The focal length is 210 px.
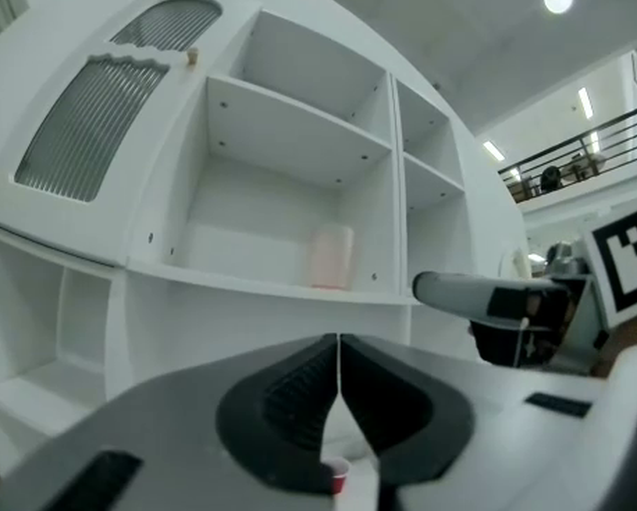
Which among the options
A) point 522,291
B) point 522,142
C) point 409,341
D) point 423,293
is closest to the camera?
point 522,291

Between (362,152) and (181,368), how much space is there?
62.9 cm

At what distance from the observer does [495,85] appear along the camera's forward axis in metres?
2.68

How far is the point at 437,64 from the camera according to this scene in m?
2.89

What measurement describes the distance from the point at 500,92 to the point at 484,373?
18.753 ft

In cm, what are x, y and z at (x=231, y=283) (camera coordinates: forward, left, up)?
(25.2, 10.7, -3.5)

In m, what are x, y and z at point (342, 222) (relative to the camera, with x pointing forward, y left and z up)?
(0.571, -0.067, 0.092)

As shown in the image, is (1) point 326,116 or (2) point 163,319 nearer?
(1) point 326,116

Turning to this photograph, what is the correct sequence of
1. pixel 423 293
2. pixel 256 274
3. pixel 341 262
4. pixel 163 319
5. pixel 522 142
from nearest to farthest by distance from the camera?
pixel 423 293, pixel 341 262, pixel 163 319, pixel 256 274, pixel 522 142

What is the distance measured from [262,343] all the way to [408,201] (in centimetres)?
58.1

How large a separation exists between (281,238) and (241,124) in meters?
0.28

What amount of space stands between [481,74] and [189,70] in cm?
579.7

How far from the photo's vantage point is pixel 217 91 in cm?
28.9

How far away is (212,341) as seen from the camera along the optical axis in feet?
1.45

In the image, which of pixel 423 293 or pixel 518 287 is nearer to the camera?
pixel 518 287

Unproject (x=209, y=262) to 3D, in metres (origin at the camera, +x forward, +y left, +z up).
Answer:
(0.457, 0.248, -0.019)

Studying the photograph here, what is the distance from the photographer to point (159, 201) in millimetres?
264

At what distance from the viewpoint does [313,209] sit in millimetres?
577

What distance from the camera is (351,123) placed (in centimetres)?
62.4

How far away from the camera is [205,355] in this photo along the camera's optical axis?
43.3cm

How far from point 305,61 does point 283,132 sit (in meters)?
0.31

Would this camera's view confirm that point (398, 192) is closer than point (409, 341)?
Yes

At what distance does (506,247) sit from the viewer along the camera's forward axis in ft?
3.73
